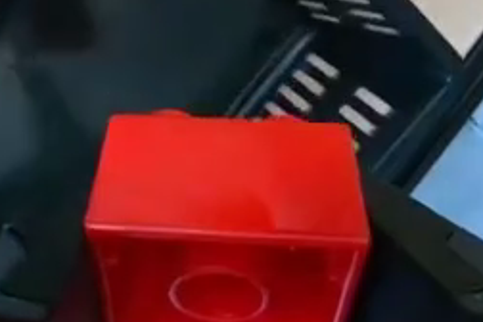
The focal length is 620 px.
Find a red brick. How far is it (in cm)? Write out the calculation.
Location: (227, 227)
Edges: (92, 262), (365, 262)
Size in the image = 365 − 92 = 273 px
Actual size ≈ 3.3 cm
Depth = focal length × actual size / size in the image = 620 × 3.3 / 273 = 7.5 cm
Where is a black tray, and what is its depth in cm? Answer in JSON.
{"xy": [117, 50], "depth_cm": 19.4}
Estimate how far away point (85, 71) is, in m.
0.194
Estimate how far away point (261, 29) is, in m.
0.206
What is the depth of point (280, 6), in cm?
20.4
